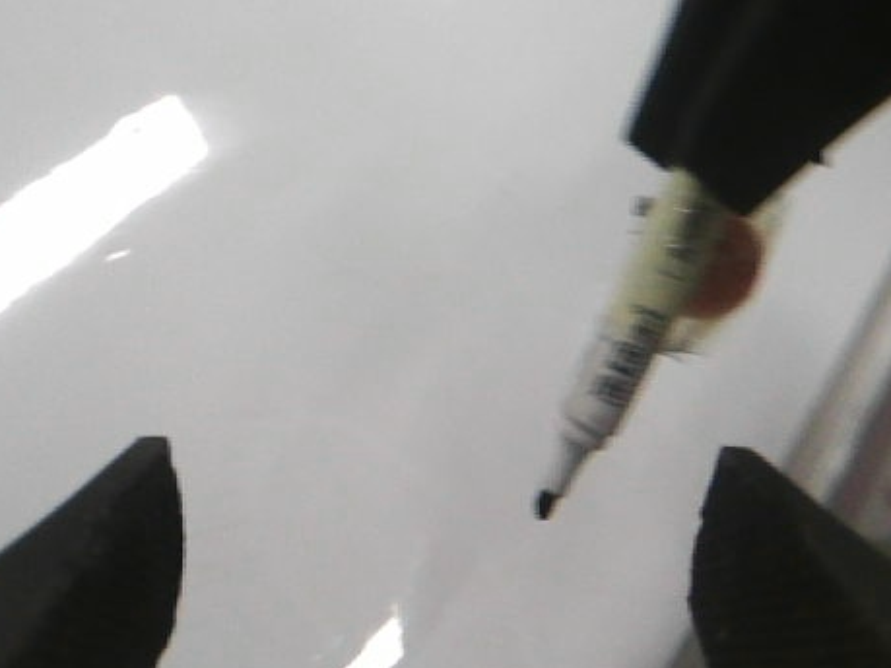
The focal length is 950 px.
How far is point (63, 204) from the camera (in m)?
0.312
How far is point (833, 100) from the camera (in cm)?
18.9
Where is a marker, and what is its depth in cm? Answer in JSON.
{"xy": [684, 226], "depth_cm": 20.0}
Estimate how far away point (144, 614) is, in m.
0.102
